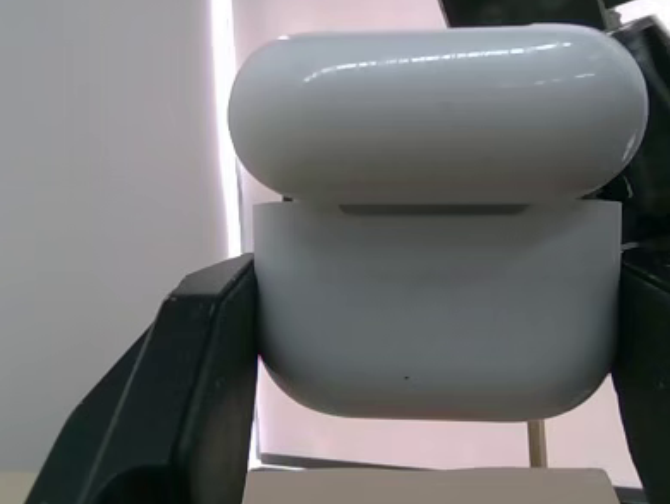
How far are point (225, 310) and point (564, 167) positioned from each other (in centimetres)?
4.3

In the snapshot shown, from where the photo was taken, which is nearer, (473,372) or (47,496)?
(47,496)

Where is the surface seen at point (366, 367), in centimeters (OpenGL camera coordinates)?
(0.4, -1.5, -9.0)

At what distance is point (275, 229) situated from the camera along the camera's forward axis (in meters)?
0.091

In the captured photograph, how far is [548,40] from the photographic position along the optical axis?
0.247 feet

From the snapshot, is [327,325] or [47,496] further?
[327,325]

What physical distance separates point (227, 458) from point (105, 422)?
0.021 meters

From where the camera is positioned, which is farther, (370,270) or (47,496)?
(370,270)

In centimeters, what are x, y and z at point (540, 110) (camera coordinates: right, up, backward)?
(2.3, 1.6, -7.4)

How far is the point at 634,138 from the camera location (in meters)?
0.078

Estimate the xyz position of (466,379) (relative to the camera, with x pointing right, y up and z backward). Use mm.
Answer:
(17, -17, -89)

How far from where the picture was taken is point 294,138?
0.077 meters

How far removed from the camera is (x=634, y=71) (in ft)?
0.251

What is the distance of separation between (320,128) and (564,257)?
0.035 meters

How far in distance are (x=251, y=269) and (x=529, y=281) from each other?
3.8cm

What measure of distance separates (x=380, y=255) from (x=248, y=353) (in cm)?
2.4

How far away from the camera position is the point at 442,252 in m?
0.087

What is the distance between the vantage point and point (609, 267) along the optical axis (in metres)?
0.086

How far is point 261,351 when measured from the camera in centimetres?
9.7

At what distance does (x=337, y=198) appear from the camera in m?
0.083
